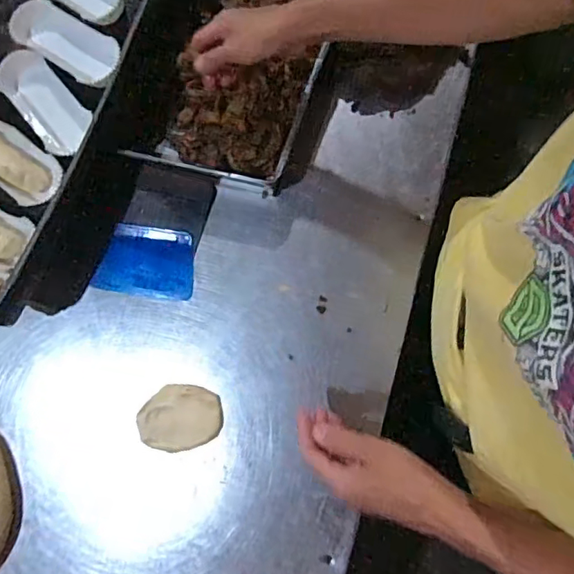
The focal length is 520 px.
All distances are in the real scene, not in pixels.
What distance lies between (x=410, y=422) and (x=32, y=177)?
52.2 cm

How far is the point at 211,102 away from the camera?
2.110 ft

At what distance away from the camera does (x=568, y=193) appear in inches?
11.56

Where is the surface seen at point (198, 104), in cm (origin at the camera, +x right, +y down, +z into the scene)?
(-11.7, -23.7, 64.6)

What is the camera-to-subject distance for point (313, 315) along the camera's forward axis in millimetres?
649

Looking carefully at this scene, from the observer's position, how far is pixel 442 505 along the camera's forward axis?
46.2 centimetres

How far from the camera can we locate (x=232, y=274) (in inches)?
25.69

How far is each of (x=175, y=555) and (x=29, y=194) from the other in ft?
1.458

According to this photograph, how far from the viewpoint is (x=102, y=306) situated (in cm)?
65.0

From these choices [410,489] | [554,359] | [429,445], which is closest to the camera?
[554,359]

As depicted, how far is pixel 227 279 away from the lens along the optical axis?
2.141 feet

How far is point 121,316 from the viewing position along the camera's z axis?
650mm

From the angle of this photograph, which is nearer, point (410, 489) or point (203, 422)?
point (410, 489)

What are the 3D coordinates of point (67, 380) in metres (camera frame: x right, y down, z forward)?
(-0.268, 0.110, 0.639)

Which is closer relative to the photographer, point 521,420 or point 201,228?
point 521,420

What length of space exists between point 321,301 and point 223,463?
0.717 ft

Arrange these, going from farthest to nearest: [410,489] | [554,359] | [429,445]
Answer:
[429,445]
[410,489]
[554,359]

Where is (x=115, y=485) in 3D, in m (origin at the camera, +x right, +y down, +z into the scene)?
(-0.200, 0.223, 0.623)

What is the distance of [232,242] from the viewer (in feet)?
2.148

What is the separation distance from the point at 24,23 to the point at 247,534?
65.9 centimetres

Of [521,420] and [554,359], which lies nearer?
[554,359]

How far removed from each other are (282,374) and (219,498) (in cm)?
15.5

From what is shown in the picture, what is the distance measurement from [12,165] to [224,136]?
25.6cm
